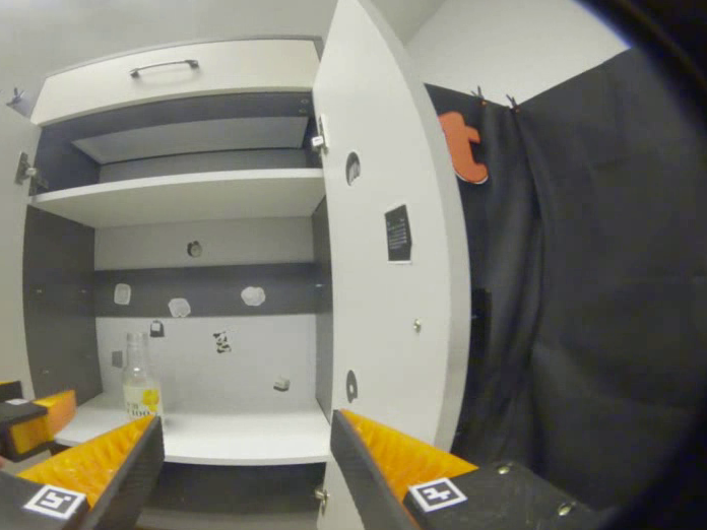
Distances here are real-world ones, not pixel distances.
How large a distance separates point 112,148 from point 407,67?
61.8 centimetres

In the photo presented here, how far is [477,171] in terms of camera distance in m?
0.990

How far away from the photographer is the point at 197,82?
383mm

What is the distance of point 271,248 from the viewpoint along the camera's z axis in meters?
0.698

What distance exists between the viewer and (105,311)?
548mm

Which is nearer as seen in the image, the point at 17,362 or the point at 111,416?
the point at 17,362

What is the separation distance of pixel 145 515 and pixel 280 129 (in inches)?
38.54

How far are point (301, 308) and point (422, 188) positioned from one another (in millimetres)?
551

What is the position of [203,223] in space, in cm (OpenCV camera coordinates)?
(-32.5, -10.8, 65.7)

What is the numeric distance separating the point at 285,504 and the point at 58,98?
1009mm

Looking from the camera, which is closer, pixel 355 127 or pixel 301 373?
pixel 355 127

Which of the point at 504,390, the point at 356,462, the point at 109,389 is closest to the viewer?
the point at 356,462

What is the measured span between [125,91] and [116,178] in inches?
12.42

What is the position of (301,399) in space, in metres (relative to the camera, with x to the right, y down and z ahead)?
(-0.102, 0.347, 0.679)

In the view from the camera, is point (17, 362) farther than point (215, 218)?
No

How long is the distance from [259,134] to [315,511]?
908 millimetres

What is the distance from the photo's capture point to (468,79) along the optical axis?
1.498 m

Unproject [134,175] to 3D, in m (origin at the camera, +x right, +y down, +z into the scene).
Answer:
(-0.477, -0.249, 0.591)

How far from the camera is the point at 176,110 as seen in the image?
1.371 ft

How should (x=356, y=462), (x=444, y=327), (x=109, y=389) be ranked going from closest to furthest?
1. (x=356, y=462)
2. (x=444, y=327)
3. (x=109, y=389)

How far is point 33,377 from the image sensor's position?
0.275 meters

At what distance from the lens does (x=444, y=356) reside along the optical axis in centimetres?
17.6

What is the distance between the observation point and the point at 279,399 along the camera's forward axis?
66.4 centimetres
